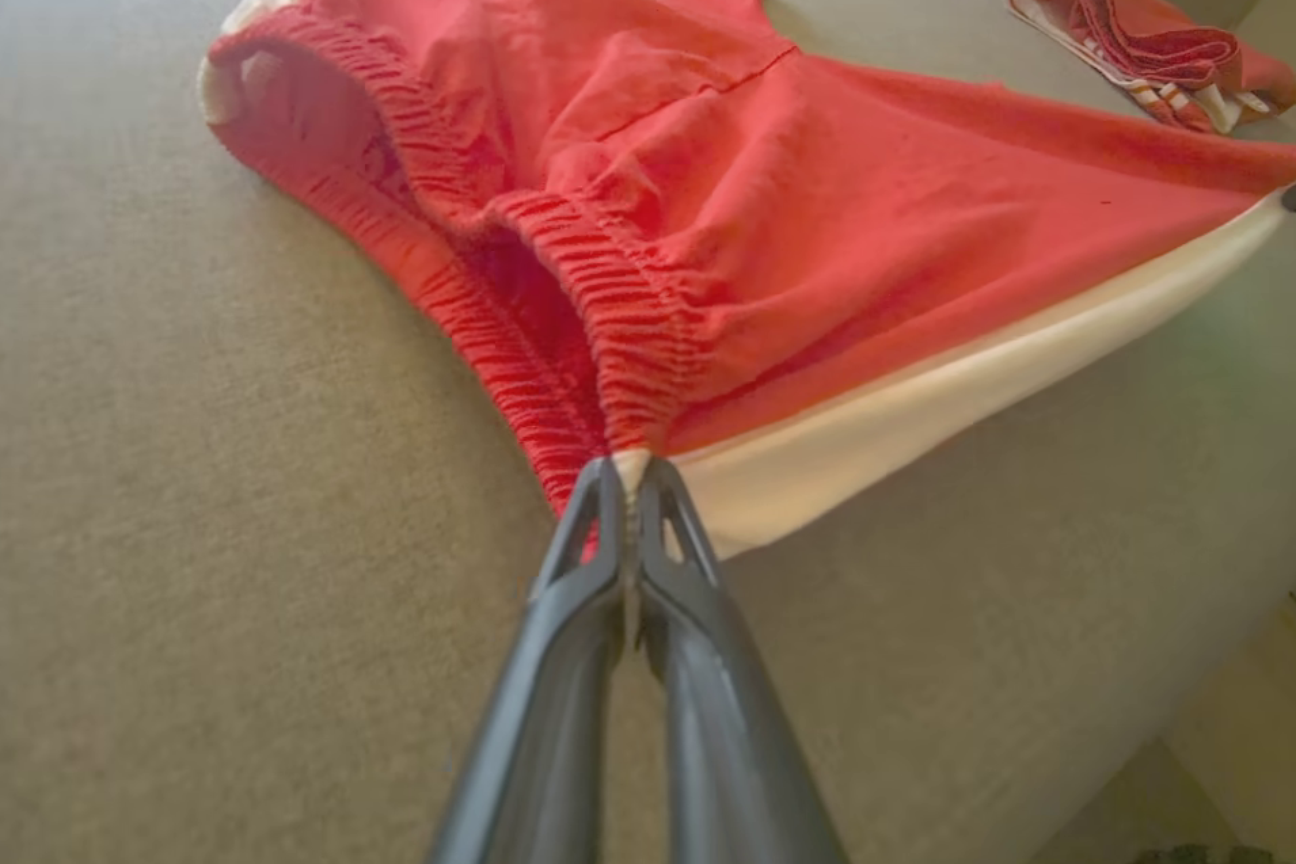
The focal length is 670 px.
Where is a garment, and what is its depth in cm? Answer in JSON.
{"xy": [767, 186], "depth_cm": 20.5}
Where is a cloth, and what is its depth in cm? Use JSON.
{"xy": [1207, 84], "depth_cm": 37.6}
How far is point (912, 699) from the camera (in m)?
0.17
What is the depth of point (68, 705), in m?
0.12
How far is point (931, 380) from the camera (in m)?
0.16
